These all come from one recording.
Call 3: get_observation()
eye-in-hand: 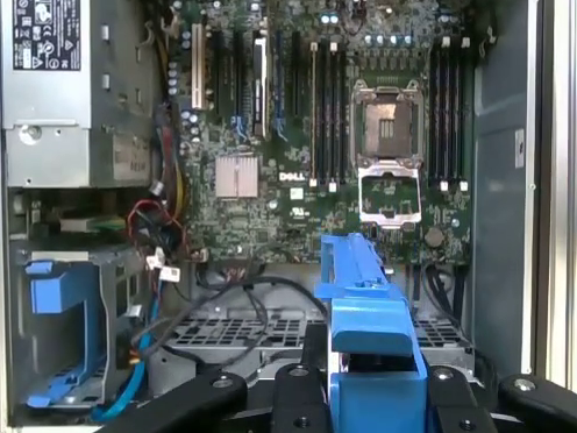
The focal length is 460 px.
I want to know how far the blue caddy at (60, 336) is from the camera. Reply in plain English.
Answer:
Looks like 43.2 centimetres.
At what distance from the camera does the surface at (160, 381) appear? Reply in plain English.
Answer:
It's roughly 43.4 centimetres from the lens.
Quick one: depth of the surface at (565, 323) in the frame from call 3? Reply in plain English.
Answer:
51.5 centimetres.
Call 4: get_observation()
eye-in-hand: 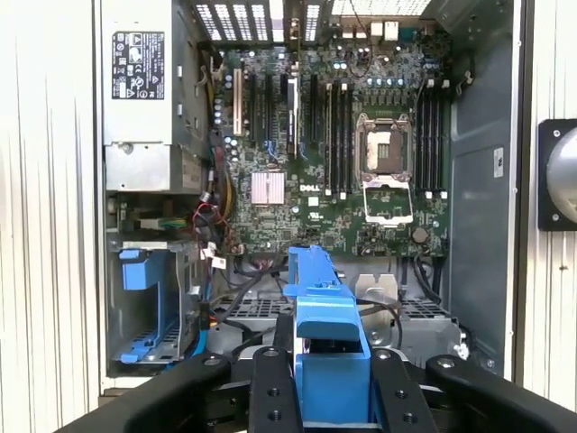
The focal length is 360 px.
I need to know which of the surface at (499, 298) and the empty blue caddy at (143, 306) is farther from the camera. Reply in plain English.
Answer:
The more distant is the empty blue caddy at (143, 306).
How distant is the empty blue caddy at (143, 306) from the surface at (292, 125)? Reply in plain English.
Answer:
Close to 28.3 centimetres.
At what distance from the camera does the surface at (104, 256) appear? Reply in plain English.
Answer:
It's roughly 34.7 centimetres from the lens.
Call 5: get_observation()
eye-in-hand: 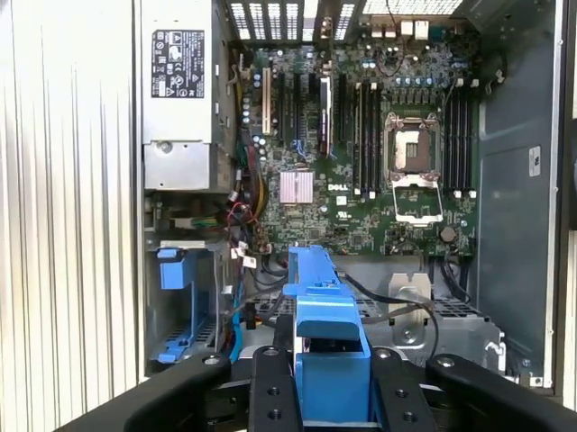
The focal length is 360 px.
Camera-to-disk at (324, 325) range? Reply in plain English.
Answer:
Roughly 10.8 centimetres.
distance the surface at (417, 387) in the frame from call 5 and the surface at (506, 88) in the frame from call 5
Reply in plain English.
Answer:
The distance is about 46.6 centimetres.
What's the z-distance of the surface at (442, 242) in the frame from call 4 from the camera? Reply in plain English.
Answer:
Close to 50.2 centimetres.
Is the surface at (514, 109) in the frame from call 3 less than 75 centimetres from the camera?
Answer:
yes
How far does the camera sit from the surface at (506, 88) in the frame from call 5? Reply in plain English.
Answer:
The camera is 43.6 centimetres from the surface at (506, 88) in the frame from call 5.
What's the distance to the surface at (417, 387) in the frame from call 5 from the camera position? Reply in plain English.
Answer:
That's 9.3 centimetres.
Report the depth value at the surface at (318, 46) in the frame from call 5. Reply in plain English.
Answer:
It's 48.5 centimetres away.
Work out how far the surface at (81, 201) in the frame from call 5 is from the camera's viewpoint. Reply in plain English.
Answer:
It's roughly 52.4 centimetres from the lens.
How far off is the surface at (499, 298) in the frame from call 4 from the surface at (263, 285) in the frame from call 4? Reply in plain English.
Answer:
About 29.2 centimetres apart.
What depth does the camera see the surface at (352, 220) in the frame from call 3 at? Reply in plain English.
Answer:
About 49.5 centimetres from the camera.
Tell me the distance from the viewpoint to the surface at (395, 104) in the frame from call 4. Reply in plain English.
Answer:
Roughly 49.2 centimetres.
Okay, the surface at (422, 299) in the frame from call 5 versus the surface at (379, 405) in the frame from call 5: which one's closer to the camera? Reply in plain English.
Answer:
The surface at (379, 405) in the frame from call 5, it seems.
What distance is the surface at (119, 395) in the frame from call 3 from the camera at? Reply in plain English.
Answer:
It's about 38.6 centimetres away.
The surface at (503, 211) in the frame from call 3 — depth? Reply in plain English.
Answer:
I'd say 39.7 centimetres.
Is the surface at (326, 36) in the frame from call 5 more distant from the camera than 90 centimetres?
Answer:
no
